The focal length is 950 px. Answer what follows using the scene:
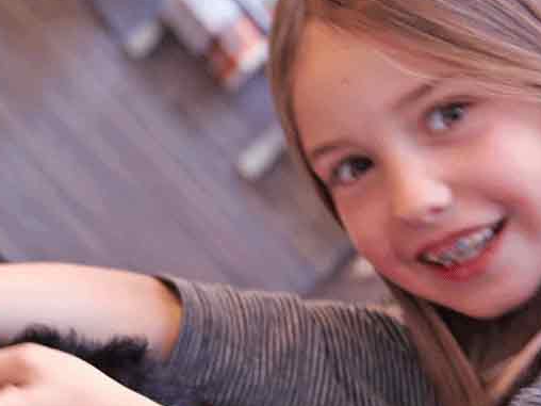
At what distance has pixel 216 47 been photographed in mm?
2432

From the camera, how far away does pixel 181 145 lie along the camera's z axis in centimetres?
247

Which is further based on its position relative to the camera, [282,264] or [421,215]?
[282,264]

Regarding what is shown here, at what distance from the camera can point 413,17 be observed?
3.49ft

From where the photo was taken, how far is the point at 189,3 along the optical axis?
2332 mm

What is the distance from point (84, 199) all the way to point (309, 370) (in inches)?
51.7

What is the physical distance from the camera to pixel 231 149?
2497 millimetres

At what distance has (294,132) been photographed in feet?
3.92

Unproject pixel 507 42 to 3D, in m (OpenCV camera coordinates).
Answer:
(0.25, -0.17, 1.09)

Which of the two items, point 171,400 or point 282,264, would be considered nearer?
point 171,400

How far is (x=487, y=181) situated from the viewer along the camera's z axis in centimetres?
107

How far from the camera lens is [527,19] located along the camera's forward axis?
1.11 meters

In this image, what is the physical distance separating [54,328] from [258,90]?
1559 millimetres

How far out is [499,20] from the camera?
110 centimetres

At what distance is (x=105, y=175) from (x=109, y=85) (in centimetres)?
24

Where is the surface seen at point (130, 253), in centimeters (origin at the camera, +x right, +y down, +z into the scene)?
(-36, 13, 240)

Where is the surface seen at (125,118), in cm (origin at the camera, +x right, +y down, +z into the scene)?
(-38, -22, 244)

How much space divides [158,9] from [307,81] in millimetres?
1453

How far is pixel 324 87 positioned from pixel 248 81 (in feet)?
4.70

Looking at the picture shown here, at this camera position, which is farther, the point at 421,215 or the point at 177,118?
the point at 177,118

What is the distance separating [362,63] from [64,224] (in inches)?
57.5
